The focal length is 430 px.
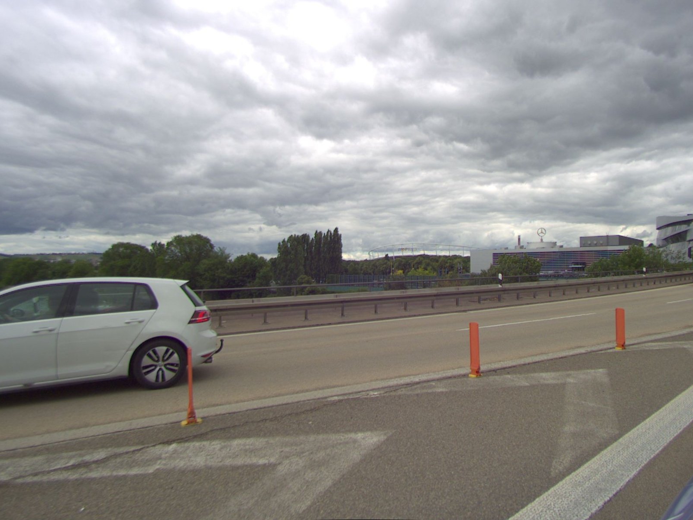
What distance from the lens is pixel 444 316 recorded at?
13.9m

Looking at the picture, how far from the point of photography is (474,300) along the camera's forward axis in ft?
60.7

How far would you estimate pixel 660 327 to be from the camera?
9.33 m

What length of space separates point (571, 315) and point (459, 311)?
393 cm

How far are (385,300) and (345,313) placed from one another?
146cm

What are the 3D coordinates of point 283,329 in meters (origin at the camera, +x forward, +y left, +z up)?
(12.34, 1.75, -1.88)

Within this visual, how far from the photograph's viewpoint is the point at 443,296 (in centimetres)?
1622

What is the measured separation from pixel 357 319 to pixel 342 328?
1.96 meters

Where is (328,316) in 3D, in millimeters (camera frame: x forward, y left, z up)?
(14298, 578, -1787)

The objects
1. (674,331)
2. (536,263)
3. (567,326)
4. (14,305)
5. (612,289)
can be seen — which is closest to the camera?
(14,305)

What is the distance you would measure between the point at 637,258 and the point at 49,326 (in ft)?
225

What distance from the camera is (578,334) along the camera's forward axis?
870cm

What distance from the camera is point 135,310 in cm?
562

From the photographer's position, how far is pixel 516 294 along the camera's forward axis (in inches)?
810

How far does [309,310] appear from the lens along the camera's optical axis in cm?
1501

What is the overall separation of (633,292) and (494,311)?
12.4 metres

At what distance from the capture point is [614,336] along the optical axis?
8282mm

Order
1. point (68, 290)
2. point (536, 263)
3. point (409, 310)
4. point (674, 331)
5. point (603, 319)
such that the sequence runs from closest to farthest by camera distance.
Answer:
1. point (68, 290)
2. point (674, 331)
3. point (603, 319)
4. point (409, 310)
5. point (536, 263)

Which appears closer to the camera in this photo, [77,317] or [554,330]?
[77,317]

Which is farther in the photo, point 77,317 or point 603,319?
point 603,319

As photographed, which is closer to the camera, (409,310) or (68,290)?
(68,290)

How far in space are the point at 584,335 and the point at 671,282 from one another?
26.6m

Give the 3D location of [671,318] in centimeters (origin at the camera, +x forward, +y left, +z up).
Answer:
(1081, -847, -148)
